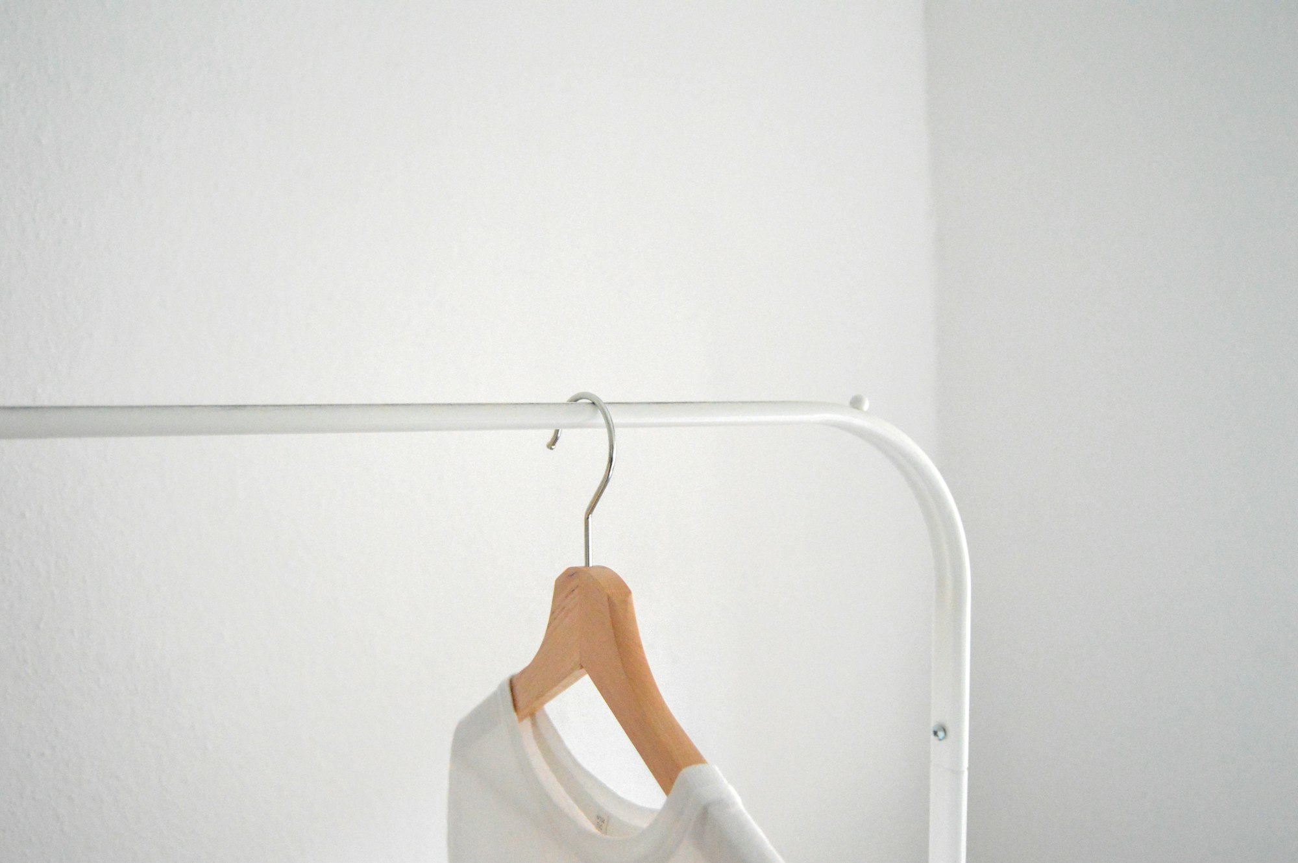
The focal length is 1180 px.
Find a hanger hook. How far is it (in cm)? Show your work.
Position in the image: (606, 468)
Opposite edges: (589, 564), (593, 393)
Apparent span = √((593 - 589)² + (564 - 393)²) = 171 px
Real span ≈ 9.3 cm
Distance = focal length × real span / apparent span = 1180 × 9.3 / 171 = 64.2 cm
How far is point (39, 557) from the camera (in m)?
0.89
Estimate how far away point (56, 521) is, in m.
0.90
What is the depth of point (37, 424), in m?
0.51
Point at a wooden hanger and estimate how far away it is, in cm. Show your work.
Position in the image: (603, 653)
Opposite edges: (568, 400), (662, 789)
Apparent span = √((662 - 568)² + (789 - 400)²) = 400 px
Real span ≈ 22.6 cm
Distance = focal length × real span / apparent span = 1180 × 22.6 / 400 = 66.7 cm
